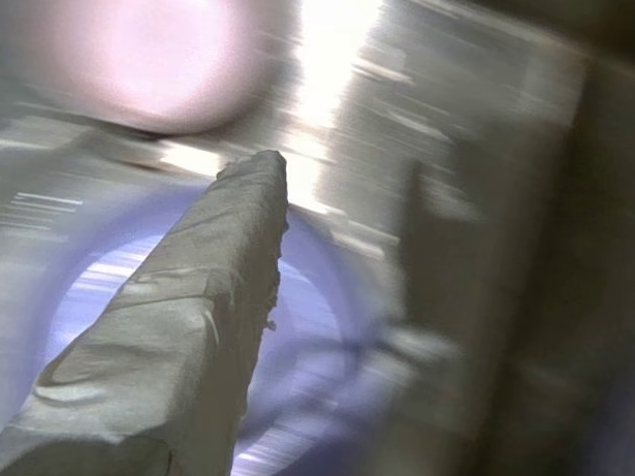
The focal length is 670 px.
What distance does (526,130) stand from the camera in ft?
1.381

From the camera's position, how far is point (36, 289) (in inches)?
17.03

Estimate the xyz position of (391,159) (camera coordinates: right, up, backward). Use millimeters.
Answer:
(49, 51, -429)

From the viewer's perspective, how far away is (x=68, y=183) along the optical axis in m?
0.444

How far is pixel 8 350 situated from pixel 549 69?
14.65 inches

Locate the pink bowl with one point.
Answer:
[134,17]

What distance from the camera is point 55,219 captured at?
1.452 feet

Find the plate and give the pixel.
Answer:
[308, 336]

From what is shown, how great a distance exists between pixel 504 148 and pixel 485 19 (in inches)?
3.42

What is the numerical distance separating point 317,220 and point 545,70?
179 millimetres

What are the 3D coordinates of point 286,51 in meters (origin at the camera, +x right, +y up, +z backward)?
(-0.019, 0.122, -0.441)

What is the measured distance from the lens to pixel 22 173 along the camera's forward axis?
44.5cm

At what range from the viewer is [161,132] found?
1.462 ft

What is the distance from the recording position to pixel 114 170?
1.451ft

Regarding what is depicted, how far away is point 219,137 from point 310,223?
8.1 cm

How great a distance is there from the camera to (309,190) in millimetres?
428
